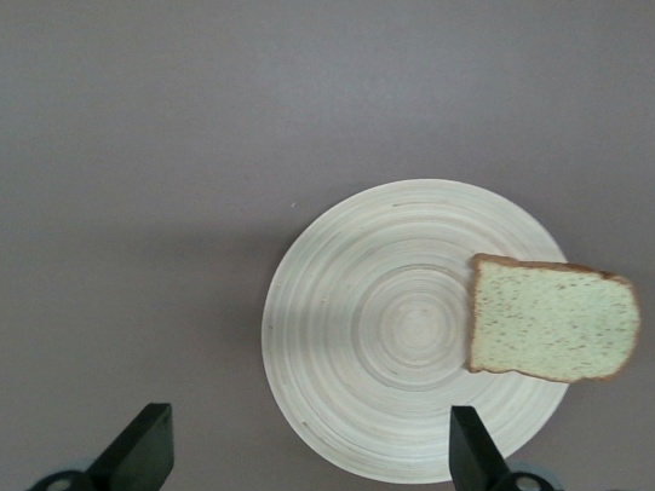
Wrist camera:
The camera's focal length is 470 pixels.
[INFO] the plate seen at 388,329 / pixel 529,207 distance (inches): 7.2
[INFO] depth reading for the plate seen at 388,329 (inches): 18.2
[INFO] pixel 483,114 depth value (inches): 17.0
